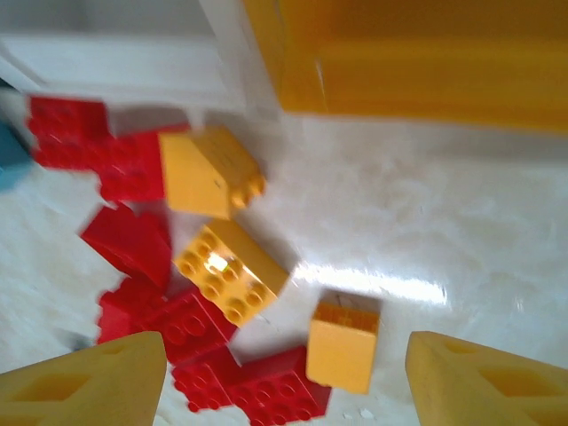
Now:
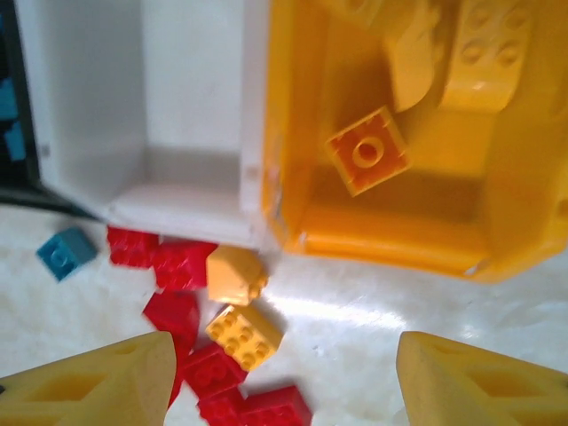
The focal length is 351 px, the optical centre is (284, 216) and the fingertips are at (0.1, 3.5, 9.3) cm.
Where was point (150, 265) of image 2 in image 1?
[93, 165]
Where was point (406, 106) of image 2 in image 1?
out of view
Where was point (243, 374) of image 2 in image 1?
[230, 330]
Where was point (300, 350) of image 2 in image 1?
[317, 298]
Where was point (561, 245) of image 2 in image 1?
out of view
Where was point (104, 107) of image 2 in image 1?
out of view
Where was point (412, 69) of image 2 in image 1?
out of view
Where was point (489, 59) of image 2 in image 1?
out of view
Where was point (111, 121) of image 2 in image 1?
out of view
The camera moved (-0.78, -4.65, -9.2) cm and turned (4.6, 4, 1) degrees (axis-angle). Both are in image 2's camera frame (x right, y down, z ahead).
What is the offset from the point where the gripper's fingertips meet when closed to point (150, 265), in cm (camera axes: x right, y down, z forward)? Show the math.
Same point in image 1: (93, 165)
Lens distortion: small
Without the rotation = (93, 165) rotated by (-4.6, -4, -1) degrees = (61, 196)
Disparity in x = 61 - 150 = -89 px
Pixels from centre = 61 - 284 = -223 px
Depth = (focal length · move right - pixels from centre · move ahead) / disparity = (351 · (-0.78) - (-223) · (-9.2)) / (-89) = (-273.78 - 2051.6) / (-89) = -2325.38 / (-89) = 26.1 cm
Right of the camera = (x - centre x) · depth / focal length = (150 - 284) · 26.1 / 351 = -10.0 cm
Down from the camera = (y - centre y) · depth / focal length = (265 - 216) · 26.1 / 351 = 3.6 cm
From the fingertips = (right, down, depth) - fingertips = (-10.0, 3.6, 26.1) - (0.1, 3.5, 9.3) = (-10.1, 0.1, 16.8) cm
Between the fingers? no
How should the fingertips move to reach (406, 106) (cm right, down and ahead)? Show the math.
Same point in image 1: out of view, so can't triangulate
Depth by eye ≈ 16.8 cm
Right of the camera = (x - centre x) · depth / focal length = (406 - 284) · 16.8 / 351 = 5.8 cm
Down from the camera = (y - centre y) · depth / focal length = (106 - 216) · 16.8 / 351 = -5.3 cm
From the fingertips = (right, down, depth) - fingertips = (5.8, -5.3, 16.8) - (0.1, 3.5, 9.3) = (5.7, -8.8, 7.5) cm
Between the fingers? no
